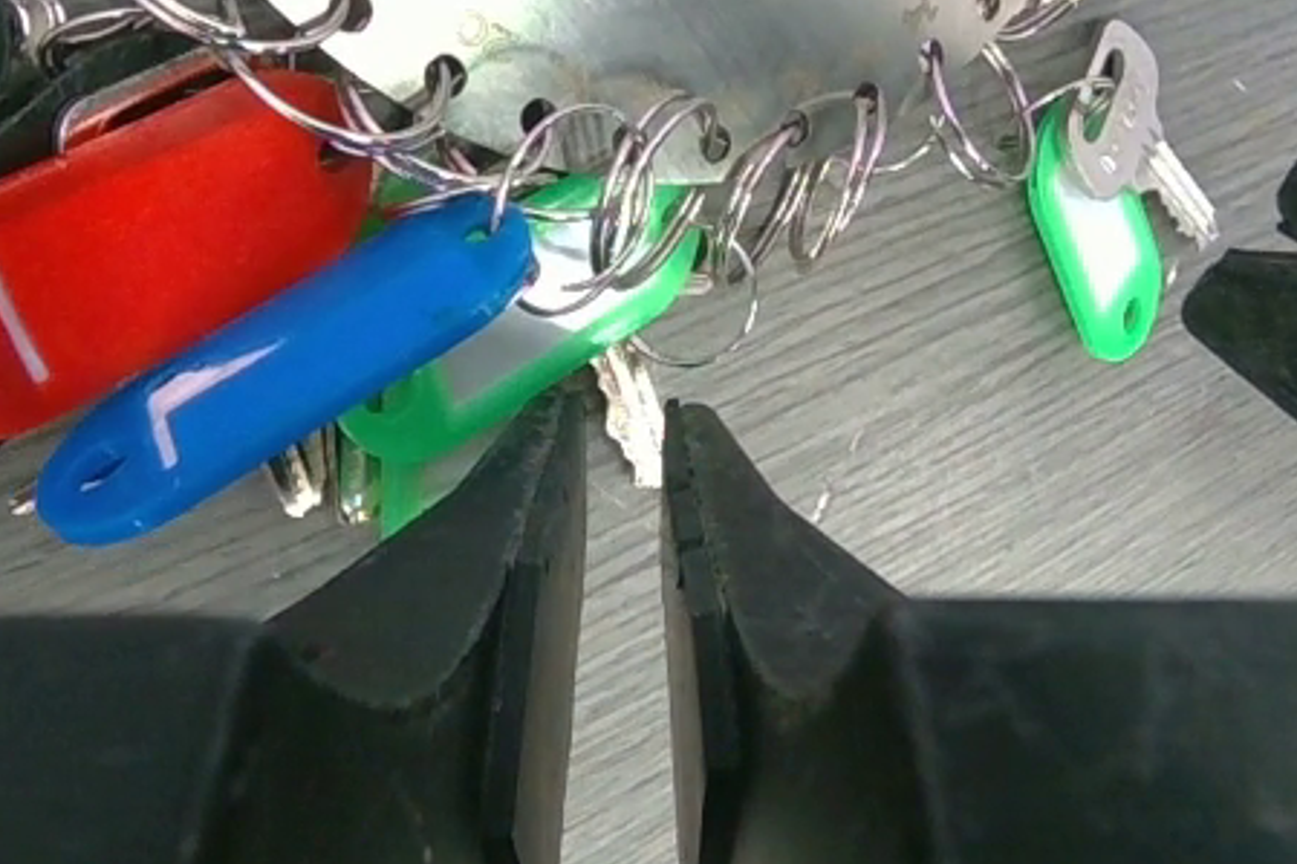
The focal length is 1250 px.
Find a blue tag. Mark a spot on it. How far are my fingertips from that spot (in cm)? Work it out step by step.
Where the fingertips would meet: at (617, 423), depth: about 14.9 cm
Blue tag: at (200, 423), depth: about 11.4 cm
Ahead = object depth - fingertip depth = 11.4 - 14.9 = -3.5 cm
Right of the fingertips: about -3.8 cm
Down from the fingertips: about -0.4 cm
Straight-line distance = sqrt(ahead^2 + right^2 + down^2) = sqrt((-3.5)^2 + (-3.8)^2 + (-0.4)^2) = 5.2 cm
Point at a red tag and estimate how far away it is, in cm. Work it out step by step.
Position in the image: (56, 281)
Opposite edges: (57, 156), (161, 363)
Apparent span = sqrt((161 - 57)^2 + (363 - 156)^2) = 232 px
Actual span: about 2.0 cm
Depth = focal length * actual span / apparent span = 1250 * 2.0 / 232 = 10.8 cm
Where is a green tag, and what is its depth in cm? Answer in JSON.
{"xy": [1093, 229], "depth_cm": 18.8}
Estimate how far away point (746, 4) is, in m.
0.145
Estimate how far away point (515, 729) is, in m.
0.079
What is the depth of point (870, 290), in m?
0.175
